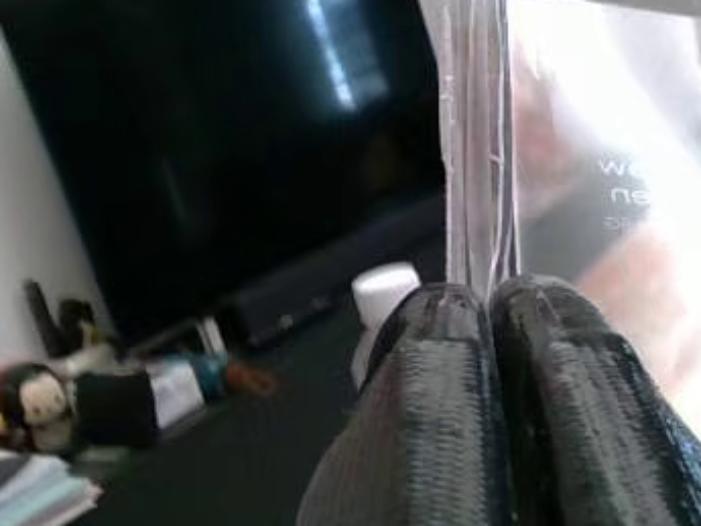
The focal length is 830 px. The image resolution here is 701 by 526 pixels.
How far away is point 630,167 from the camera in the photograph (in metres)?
0.141

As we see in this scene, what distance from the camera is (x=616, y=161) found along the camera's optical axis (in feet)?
0.462

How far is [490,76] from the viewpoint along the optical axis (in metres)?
0.116

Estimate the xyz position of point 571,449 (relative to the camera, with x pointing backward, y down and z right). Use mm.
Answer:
(-63, 14, 17)

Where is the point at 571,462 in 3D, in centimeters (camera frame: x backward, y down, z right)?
(-6.2, 1.5, 1.7)

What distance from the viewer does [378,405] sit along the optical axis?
2.69 inches

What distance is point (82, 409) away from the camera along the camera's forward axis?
114.0cm

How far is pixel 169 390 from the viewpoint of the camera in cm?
111.3

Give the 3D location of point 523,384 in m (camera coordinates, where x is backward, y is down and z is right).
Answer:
(-0.074, 0.011, 0.016)

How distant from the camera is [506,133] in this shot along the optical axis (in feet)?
0.370

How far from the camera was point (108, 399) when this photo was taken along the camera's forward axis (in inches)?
43.44

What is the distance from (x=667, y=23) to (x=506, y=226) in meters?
0.078

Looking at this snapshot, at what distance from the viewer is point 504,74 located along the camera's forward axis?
0.117m
